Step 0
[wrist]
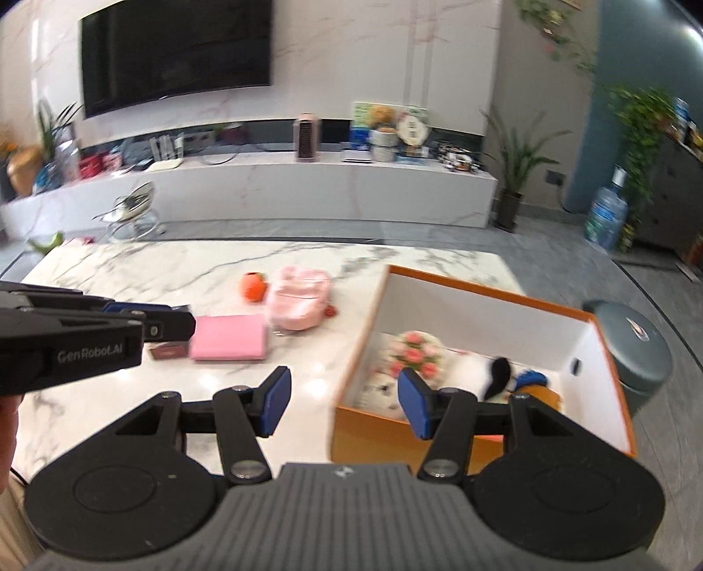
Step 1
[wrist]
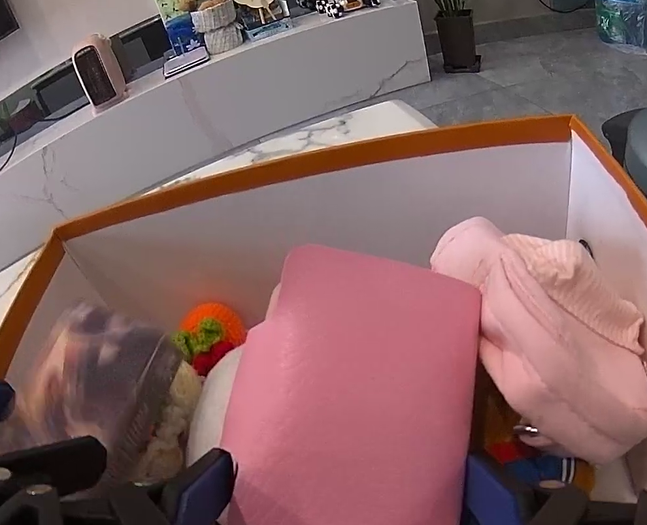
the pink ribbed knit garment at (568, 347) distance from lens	13.3 cm.
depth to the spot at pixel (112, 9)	137.4 cm.
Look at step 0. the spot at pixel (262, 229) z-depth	157.8 cm.
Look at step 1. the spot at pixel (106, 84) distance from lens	129.3 cm.
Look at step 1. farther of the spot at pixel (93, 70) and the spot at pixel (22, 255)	The spot at pixel (22, 255).
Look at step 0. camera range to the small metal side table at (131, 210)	131.0 cm.
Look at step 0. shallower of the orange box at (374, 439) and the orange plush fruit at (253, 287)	The orange box.
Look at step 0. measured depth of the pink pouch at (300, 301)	46.1 cm.
